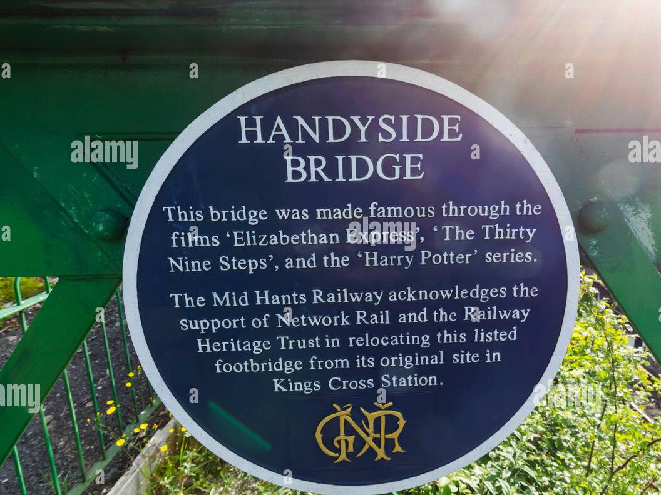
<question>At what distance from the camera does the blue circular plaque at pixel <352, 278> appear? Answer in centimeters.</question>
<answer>The camera is 55.2 centimeters from the blue circular plaque at pixel <352, 278>.</answer>
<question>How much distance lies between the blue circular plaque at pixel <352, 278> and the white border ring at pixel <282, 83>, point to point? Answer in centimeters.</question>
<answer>About 21.5 centimeters, straight-line.</answer>
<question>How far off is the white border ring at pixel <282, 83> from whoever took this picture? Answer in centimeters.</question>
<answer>It's about 51.9 centimeters away.</answer>
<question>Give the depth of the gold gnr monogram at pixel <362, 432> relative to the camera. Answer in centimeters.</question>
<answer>Roughly 58.2 centimeters.</answer>
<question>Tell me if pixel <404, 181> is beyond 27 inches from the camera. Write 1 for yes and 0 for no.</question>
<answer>0</answer>
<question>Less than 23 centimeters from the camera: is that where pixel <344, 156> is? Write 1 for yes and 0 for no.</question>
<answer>0</answer>
